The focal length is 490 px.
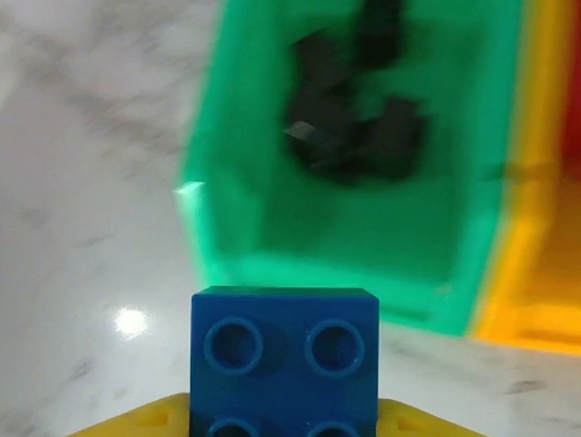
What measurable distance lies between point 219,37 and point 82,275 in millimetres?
156

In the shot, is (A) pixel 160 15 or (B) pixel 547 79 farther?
(A) pixel 160 15

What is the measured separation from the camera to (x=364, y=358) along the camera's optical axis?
7.9 cm

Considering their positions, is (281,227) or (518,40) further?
(281,227)

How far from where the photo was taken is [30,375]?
26.4cm

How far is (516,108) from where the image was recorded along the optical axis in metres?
0.171

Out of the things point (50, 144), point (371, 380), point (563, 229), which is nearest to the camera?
point (371, 380)

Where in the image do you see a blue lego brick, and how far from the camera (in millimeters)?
[282, 396], 78 millimeters

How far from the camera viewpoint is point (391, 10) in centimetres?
24.1

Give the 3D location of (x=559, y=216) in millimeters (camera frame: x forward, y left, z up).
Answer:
(232, -127, 1)

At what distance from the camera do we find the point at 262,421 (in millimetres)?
78

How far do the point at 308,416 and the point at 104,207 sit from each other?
0.235 meters

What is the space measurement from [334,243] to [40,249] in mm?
174

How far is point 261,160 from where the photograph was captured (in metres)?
0.251

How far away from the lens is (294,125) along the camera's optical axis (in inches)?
8.24

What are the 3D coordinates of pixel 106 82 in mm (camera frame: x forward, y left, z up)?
(302, 114, 84)

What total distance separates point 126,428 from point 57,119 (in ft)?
0.900

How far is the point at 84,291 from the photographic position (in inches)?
10.66
